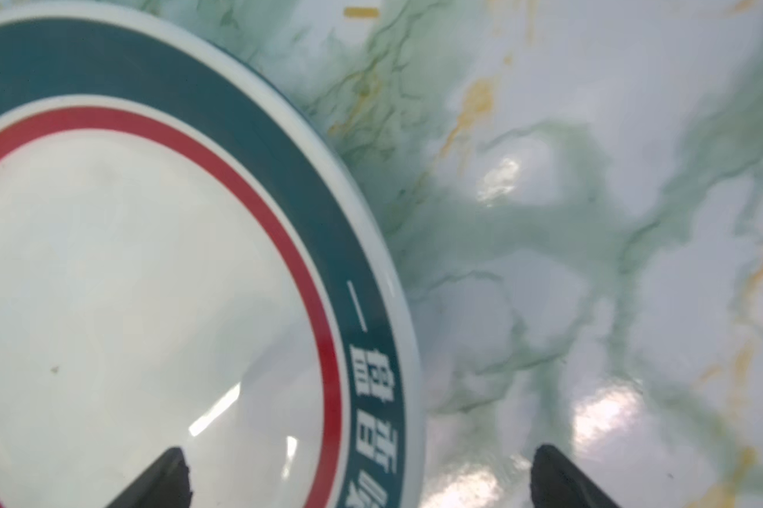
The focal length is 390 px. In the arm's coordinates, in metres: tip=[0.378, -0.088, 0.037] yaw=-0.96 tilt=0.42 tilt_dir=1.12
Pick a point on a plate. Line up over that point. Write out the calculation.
Plate: pixel (116, 282)
Going straight down, the gripper lands at: (354, 466)
Error right in the picture ≈ -0.075 m
Error up in the picture ≈ 0.038 m
Picture right, in the arm's axes = (cos(yaw), sin(yaw)) = (cos(-0.96), sin(-0.96)) = (0.574, -0.819)
Picture up, in the arm's axes = (-sin(yaw), cos(yaw)) = (0.819, 0.574)
Move = error right × picture right + error up × picture up = -0.075 × (0.574, -0.819) + 0.038 × (0.819, 0.574) = (-0.012, 0.083) m
Target = tip + move = (0.378, -0.088) + (-0.012, 0.083) = (0.366, -0.005) m
Length of the move = √((-0.012)² + 0.083²) = 0.084 m
Lined up before moving (within 0.02 m)? 0.084 ≥ 0.02, so no
